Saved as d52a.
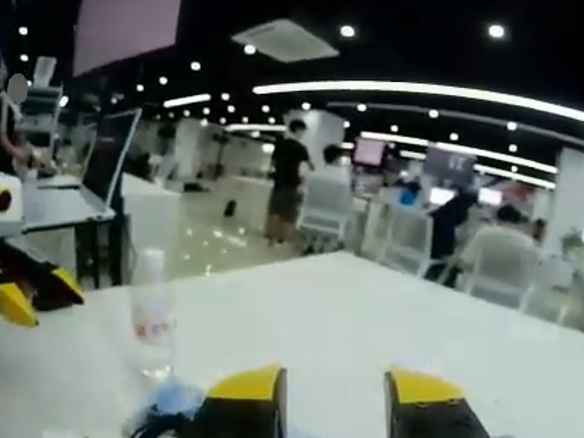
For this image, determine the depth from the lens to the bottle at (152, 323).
Roughly 0.34m.

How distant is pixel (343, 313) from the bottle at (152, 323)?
Roughly 0.45m.

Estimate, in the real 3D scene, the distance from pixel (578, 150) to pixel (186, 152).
Roughly 6.94m.

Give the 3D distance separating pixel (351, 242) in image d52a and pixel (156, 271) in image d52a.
Roughly 3.42m.

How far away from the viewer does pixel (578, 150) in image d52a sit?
Roughly 3.52m.

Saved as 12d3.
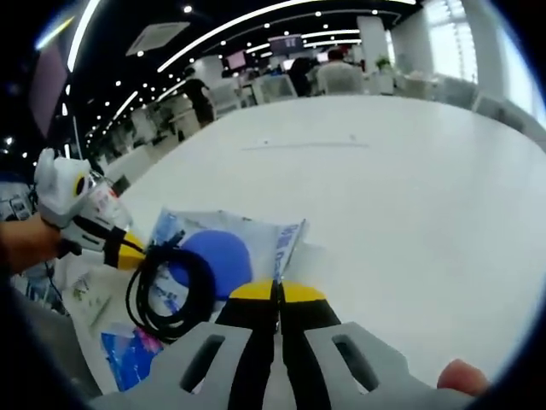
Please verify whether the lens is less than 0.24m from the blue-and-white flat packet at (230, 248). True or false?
True.

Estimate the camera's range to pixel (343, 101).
Roughly 0.64m.

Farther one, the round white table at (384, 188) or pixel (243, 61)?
Pixel (243, 61).

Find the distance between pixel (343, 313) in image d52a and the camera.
Roughly 0.67m.

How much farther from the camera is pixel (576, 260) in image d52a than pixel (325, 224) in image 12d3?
1.84m.

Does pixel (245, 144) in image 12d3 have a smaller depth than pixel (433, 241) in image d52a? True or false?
True.

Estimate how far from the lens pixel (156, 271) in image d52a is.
Roughly 0.35m.

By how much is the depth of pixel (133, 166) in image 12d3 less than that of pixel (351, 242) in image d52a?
2.16m.

